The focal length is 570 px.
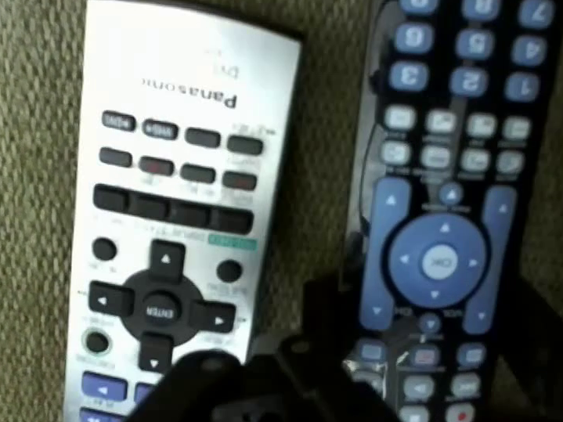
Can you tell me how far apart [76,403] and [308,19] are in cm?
12.7

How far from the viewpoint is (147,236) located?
0.502 feet

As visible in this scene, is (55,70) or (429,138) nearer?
(429,138)

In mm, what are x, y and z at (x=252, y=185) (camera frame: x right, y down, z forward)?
(-7, -6, 150)

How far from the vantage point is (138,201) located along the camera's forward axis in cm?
15.0

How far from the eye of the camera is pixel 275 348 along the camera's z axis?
0.413ft

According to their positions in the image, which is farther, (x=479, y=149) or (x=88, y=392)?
(x=88, y=392)

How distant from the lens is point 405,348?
0.146 metres

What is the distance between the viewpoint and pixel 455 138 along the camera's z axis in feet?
0.440

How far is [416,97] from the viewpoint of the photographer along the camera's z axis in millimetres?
132

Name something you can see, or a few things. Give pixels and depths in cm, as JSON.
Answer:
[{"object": "silver-faced Panasonic remote", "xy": [176, 188], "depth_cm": 15.0}, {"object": "black remote", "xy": [439, 267], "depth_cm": 14.1}]

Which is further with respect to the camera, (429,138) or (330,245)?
(330,245)

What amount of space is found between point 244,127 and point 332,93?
1.14 inches

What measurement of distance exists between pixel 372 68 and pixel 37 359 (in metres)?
0.134

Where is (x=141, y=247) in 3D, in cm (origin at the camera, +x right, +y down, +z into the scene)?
(-3.7, 1.0, 15.4)

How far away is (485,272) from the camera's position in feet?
0.465

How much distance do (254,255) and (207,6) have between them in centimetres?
6.3

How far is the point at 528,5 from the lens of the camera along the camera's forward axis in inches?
5.05
